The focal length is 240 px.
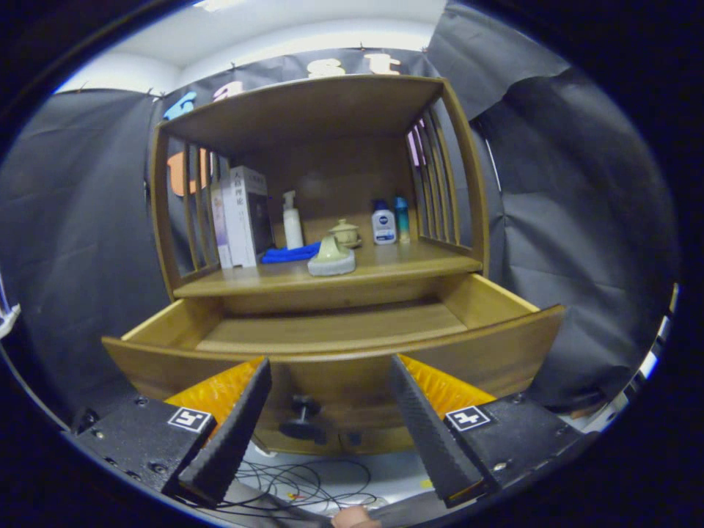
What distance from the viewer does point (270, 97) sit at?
30.6 cm

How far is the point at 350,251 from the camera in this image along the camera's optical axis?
397 mm

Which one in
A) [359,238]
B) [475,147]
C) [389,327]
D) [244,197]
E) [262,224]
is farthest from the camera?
[359,238]

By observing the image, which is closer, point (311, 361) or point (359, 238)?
point (311, 361)

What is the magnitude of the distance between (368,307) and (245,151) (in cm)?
60.0

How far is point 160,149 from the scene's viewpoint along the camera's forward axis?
0.278 m

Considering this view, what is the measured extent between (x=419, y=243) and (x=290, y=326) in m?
0.396

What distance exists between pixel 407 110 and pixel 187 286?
0.618 metres

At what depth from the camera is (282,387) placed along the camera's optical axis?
14.6 centimetres

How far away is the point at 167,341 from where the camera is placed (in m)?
0.261

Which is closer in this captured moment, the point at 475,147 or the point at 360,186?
the point at 475,147

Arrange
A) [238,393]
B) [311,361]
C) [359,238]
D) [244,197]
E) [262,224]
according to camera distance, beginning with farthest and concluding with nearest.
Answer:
[359,238] → [262,224] → [244,197] → [311,361] → [238,393]

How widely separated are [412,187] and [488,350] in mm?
582

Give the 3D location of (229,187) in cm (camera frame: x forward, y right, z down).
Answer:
(47.6, -28.6, -21.1)

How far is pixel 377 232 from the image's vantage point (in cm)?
63.4

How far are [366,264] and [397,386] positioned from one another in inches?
12.15

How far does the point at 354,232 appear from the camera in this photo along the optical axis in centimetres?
59.8

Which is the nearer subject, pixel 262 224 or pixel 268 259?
pixel 268 259

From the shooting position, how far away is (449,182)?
0.392 m

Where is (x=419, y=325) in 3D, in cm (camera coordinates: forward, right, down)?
(38.2, 11.7, 11.9)

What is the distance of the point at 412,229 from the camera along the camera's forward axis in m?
0.661

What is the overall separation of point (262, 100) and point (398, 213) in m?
0.477

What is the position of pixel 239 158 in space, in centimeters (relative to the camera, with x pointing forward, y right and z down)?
(60.4, -34.3, -38.4)
